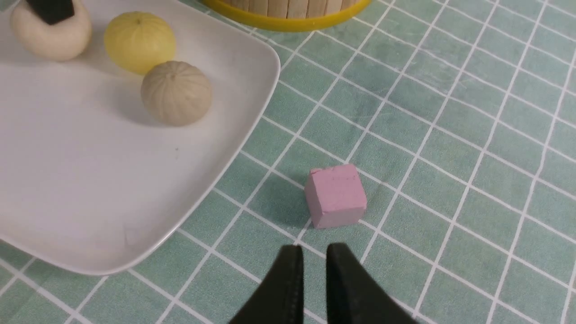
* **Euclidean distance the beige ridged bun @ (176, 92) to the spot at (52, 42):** 10.4 cm
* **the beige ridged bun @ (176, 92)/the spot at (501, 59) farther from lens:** The spot at (501, 59)
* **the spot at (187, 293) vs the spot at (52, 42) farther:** The spot at (52, 42)
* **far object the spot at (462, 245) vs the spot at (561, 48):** The spot at (561, 48)
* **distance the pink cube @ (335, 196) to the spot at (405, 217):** 6.7 cm
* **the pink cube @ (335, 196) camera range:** 25.9 cm
